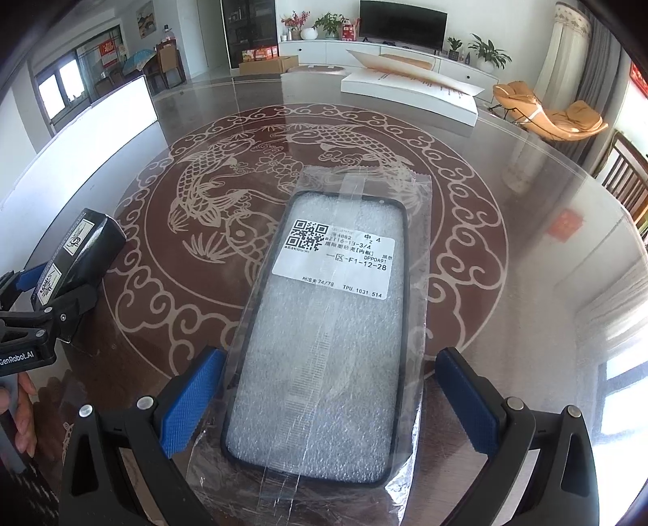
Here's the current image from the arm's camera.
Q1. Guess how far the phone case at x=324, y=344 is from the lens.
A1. 10.7 cm.

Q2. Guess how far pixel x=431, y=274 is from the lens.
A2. 13.7 cm.

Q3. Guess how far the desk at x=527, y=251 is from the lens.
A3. 14.7 cm.

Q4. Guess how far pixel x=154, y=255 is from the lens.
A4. 14.6 cm.

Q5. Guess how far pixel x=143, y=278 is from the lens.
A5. 13.7 cm.

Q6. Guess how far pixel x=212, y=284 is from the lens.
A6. 13.5 cm.

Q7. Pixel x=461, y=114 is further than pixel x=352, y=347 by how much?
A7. 14.7 cm.

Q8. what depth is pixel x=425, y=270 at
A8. 13.8 cm.

